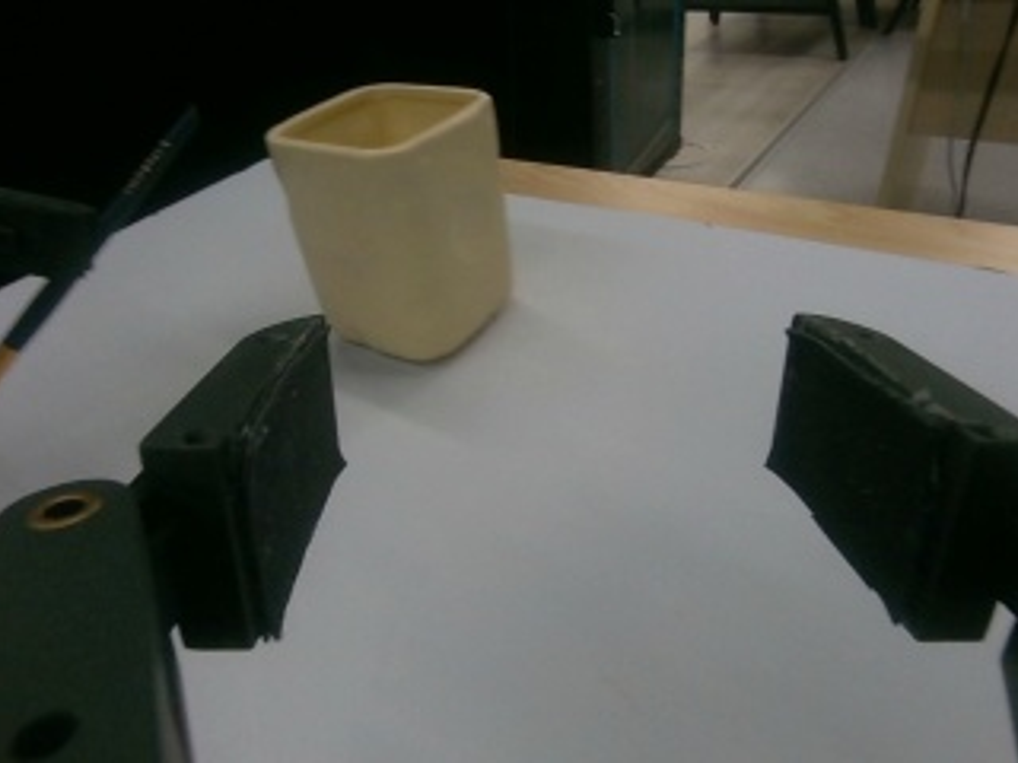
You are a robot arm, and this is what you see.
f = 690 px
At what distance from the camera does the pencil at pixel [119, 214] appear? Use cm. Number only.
25.0
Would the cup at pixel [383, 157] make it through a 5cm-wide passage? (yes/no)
No.
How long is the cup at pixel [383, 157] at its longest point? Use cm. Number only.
14.0
